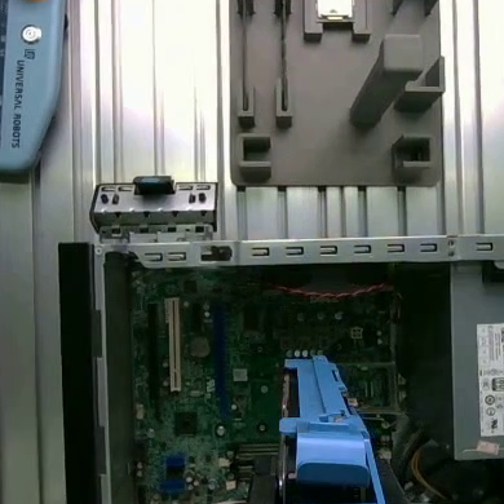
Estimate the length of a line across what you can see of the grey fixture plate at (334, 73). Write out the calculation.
Actual span ≈ 20.1 cm
Edges: (230, 74), (443, 74)
Apparent span = 443 - 230 = 213 px
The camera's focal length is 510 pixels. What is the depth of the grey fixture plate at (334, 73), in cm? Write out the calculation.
Distance from the camera = focal length · actual span / apparent span = 510 · 20.1 / 213 = 48.1 cm
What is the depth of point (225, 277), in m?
0.48
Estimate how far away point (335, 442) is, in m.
0.13
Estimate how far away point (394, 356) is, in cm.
48.3
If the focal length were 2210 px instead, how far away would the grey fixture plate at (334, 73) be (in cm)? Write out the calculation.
Distance from the camera = focal length · actual span / apparent span = 2210 · 20.1 / 213 = 208.5 cm
